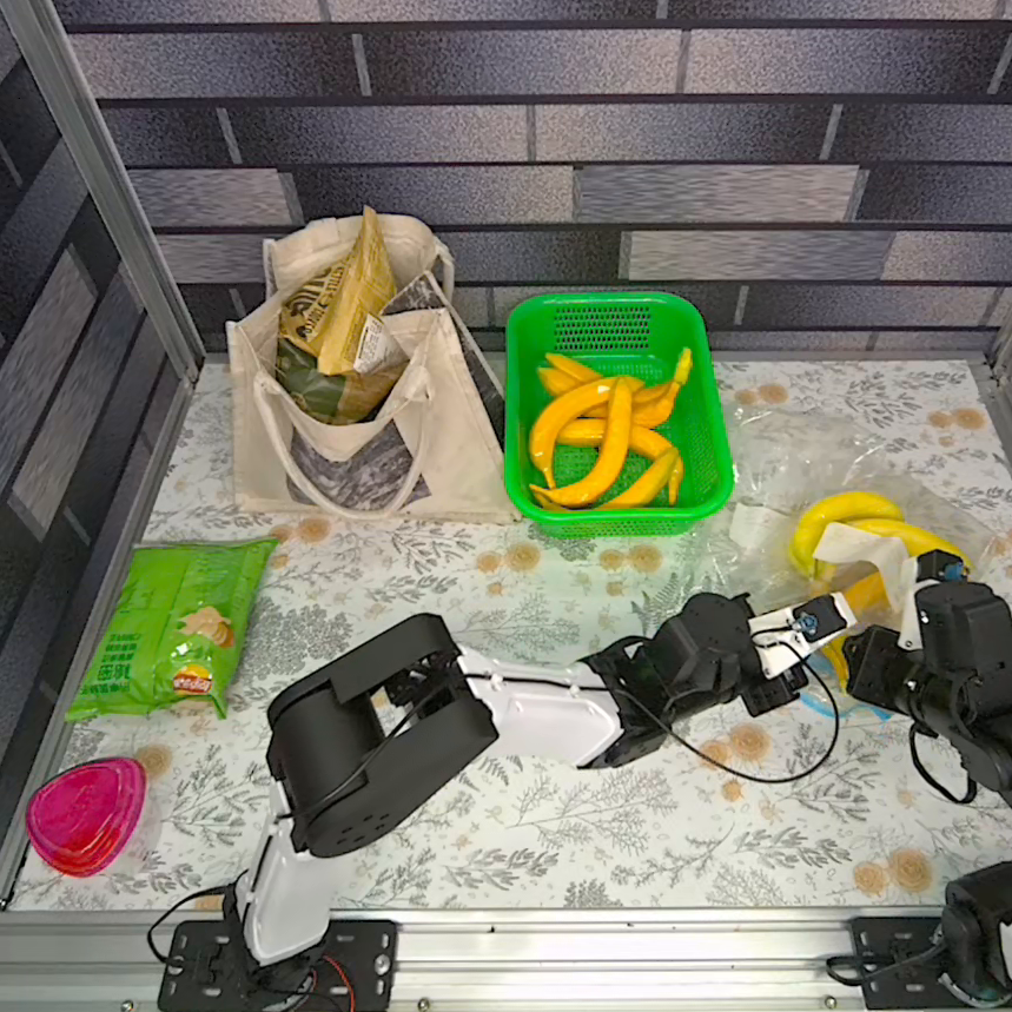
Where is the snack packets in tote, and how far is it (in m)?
(325, 311), 0.952 m
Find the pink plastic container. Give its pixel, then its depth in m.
(83, 815), 0.740 m
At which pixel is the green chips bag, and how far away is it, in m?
(178, 620), 0.904 m
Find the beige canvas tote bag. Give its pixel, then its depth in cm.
(429, 445), 92.0 cm
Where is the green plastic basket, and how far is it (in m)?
(629, 336), 1.215 m
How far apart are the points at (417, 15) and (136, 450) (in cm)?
66.5
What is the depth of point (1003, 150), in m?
1.027
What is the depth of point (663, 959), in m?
0.771
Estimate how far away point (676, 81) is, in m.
0.968
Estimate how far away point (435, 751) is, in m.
0.493
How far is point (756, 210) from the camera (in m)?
1.098
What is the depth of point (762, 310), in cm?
122.9
